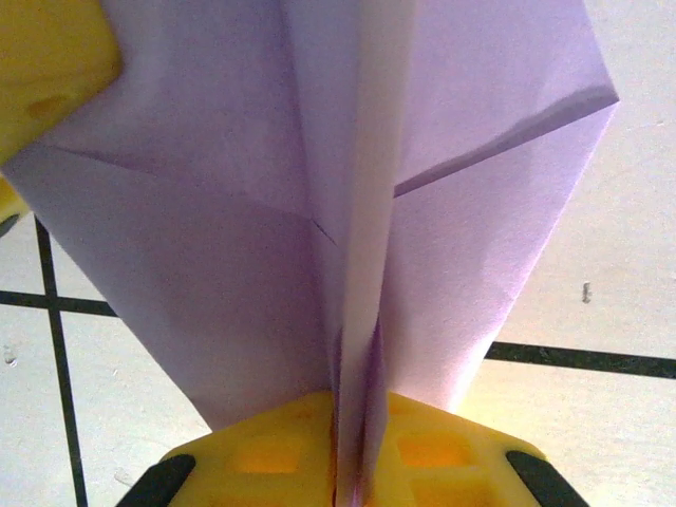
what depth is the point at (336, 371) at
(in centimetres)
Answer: 9.0 cm.
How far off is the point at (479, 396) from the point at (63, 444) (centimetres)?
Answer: 11.6 cm.
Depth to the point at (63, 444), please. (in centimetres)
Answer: 11.9 cm.
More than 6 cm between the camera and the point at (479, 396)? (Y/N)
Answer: Y.
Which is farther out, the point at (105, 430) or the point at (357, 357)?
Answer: The point at (105, 430).
